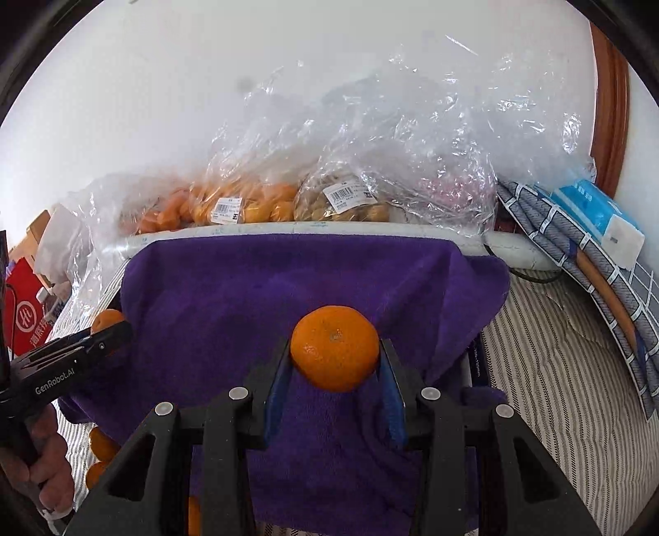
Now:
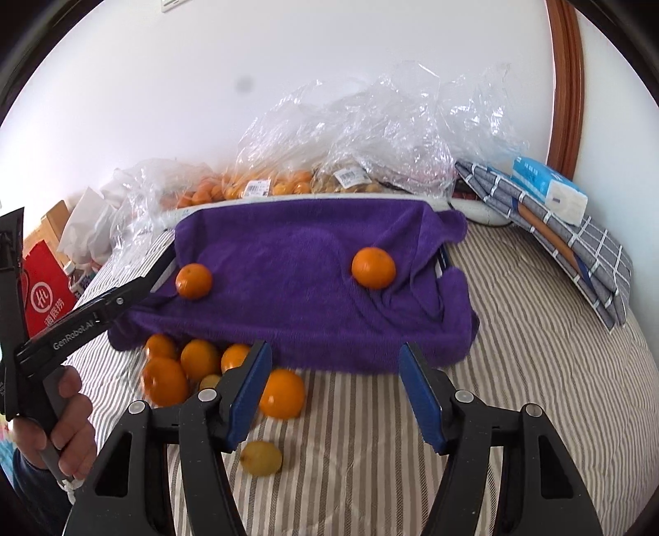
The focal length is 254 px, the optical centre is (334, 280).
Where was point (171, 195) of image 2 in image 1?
[130, 218]
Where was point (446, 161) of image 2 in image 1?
[486, 180]
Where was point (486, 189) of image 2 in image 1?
[534, 222]
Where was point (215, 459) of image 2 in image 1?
on the gripper
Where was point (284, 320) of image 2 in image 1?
hidden
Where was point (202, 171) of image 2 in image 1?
[172, 183]
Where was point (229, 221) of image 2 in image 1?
[186, 260]
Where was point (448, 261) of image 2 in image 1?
[485, 369]
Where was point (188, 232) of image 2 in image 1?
[137, 276]
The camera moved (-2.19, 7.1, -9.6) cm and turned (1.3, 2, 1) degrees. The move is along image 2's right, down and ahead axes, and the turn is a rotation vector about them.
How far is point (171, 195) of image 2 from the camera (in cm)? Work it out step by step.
Match in image 1: (130, 218)
Lens distortion: too large to triangulate
Depth ≈ 36.7 cm
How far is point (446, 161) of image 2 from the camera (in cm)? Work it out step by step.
Match in image 1: (486, 180)
Lens distortion: too large to triangulate
Depth ≈ 28.6 cm
